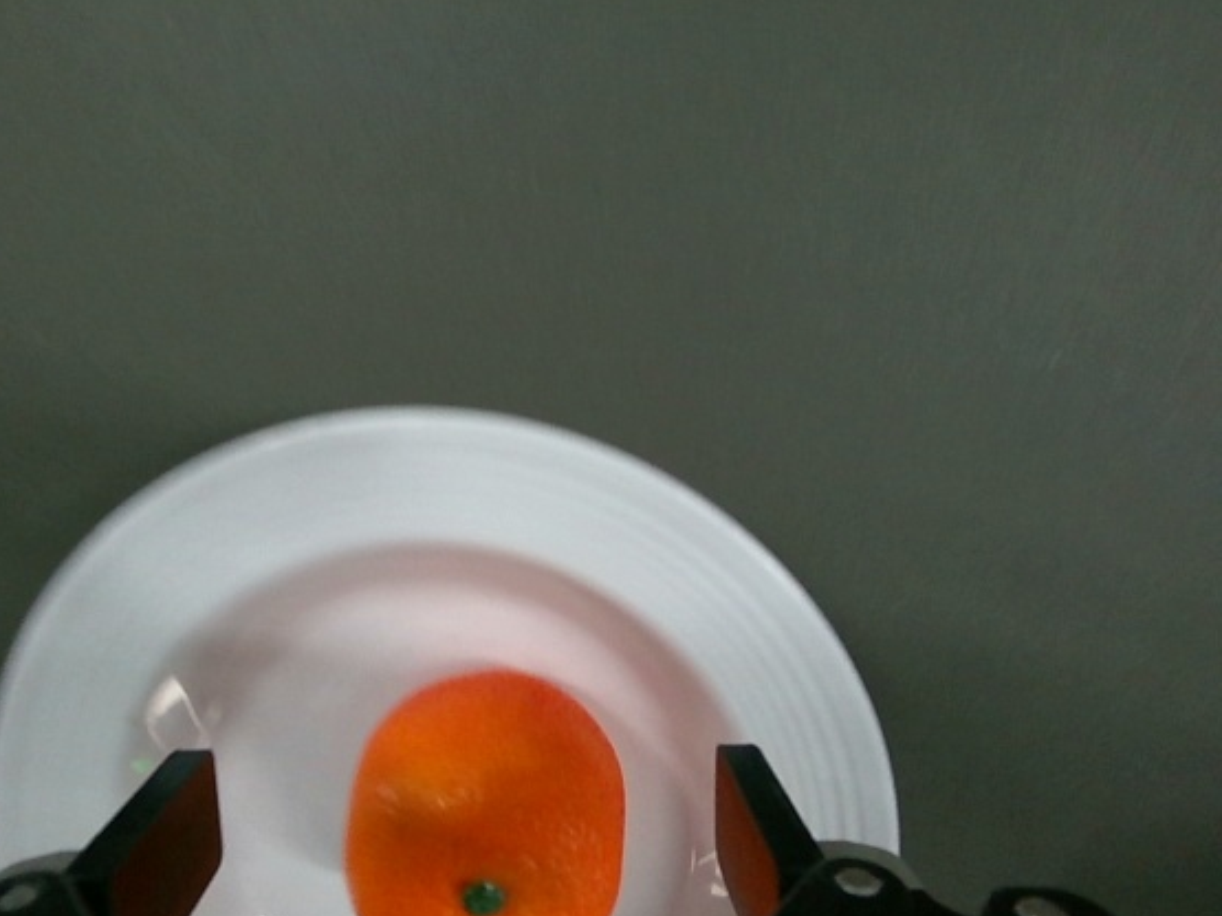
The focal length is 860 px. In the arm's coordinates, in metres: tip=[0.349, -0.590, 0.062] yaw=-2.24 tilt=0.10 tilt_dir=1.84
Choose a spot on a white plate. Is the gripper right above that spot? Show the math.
White plate: pixel (428, 472)
Going straight down, the gripper lands at: (474, 785)
Gap right in the image ≈ -0.012 m
Gap up in the image ≈ 0.059 m
Image right, in the arm's axes = (cos(yaw), sin(yaw)) = (cos(-2.24), sin(-2.24)) = (-0.620, -0.784)
Image up, in the arm's axes = (-sin(yaw), cos(yaw)) = (0.784, -0.620)
Move = gap right · image right + gap up · image up = -0.012 · (-0.620, -0.784) + 0.059 · (0.784, -0.620) = (0.054, -0.027) m
New position = tip + move = (0.349, -0.590) + (0.054, -0.027) = (0.403, -0.617) m
Length of the move = √(0.054² + (-0.027)²) = 0.060 m
Lined up (within 0.02 m)? 0.060 ≥ 0.02, so no
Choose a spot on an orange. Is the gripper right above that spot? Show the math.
Orange: pixel (483, 824)
Going straight down, the gripper lands at: (474, 785)
Gap right in the image ≈ 0.001 m
Gap up in the image ≈ -0.007 m
Image right, in the arm's axes = (cos(yaw), sin(yaw)) = (cos(-2.24), sin(-2.24)) = (-0.620, -0.784)
Image up, in the arm's axes = (-sin(yaw), cos(yaw)) = (0.784, -0.620)
Move = gap right · image right + gap up · image up = 0.001 · (-0.620, -0.784) + (-0.007) · (0.784, -0.620) = (-0.006, 0.004) m
New position = tip + move = (0.349, -0.590) + (-0.006, 0.004) = (0.343, -0.586) m
Length of the move = √((-0.006)² + 0.004²) = 0.007 m
Lined up (within 0.02 m)? 0.007 < 0.02, so yes
